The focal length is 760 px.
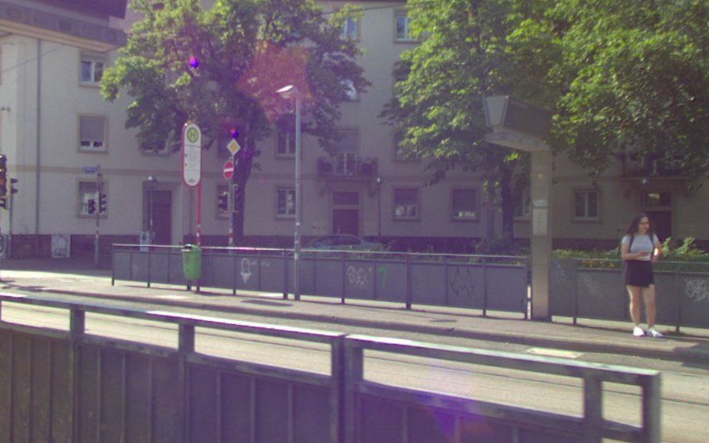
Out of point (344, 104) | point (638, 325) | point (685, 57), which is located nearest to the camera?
point (638, 325)

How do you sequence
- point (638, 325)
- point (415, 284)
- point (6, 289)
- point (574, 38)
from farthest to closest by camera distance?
point (574, 38) → point (6, 289) → point (415, 284) → point (638, 325)

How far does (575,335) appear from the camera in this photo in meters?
9.67

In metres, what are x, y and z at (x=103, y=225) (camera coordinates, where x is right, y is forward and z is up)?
(-11.85, 34.79, -0.16)

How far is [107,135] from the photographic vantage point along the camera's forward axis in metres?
34.9

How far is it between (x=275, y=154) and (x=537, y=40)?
17919mm

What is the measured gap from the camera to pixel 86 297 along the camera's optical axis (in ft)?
50.2

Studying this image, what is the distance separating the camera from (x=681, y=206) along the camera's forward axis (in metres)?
38.7

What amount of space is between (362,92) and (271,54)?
719cm

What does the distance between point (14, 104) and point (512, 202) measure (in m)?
23.2

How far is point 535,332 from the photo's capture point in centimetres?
996

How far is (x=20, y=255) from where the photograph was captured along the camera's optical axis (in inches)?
1286

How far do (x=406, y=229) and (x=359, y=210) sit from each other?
2.64m

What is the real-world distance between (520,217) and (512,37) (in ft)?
55.8

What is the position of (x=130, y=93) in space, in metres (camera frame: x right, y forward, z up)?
(-10.76, 35.47, 5.98)

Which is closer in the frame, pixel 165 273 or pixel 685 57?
pixel 165 273

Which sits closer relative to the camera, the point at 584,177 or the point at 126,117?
the point at 126,117

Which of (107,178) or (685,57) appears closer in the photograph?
(685,57)

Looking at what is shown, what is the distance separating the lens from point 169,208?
37.0 m

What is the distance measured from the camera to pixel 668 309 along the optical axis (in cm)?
1109

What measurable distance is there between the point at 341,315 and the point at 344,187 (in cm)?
2766

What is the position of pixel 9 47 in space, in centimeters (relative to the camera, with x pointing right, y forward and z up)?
(-1562, 3281, 768)

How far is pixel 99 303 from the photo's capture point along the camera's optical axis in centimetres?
1414
